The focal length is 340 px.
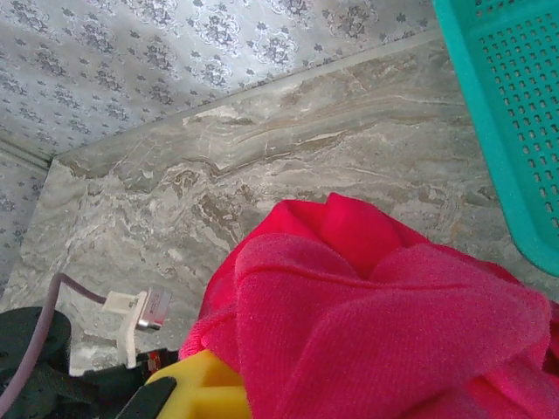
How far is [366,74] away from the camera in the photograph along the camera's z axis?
45.1 centimetres

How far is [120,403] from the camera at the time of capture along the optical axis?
0.281m

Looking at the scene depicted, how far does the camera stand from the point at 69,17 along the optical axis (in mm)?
466

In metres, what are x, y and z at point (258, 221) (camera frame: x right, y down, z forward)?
(-0.029, 0.015, 0.442)

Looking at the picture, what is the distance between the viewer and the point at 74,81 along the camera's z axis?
57.9 centimetres

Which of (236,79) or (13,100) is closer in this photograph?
(236,79)

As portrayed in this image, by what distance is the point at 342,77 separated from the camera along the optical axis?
0.468 meters

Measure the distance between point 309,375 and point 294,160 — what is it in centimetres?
40.1

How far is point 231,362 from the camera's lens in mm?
72

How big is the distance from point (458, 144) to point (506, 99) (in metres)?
0.066

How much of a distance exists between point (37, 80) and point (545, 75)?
732 millimetres

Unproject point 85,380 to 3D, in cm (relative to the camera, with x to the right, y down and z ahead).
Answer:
(-15.9, 13.9, 27.5)

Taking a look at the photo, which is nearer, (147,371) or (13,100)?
(147,371)

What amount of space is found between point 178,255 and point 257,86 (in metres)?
0.302

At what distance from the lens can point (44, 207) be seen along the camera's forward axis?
71.0 cm

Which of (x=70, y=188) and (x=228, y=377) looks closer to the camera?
(x=228, y=377)

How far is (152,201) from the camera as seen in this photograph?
555 mm

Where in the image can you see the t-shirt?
[376,323]
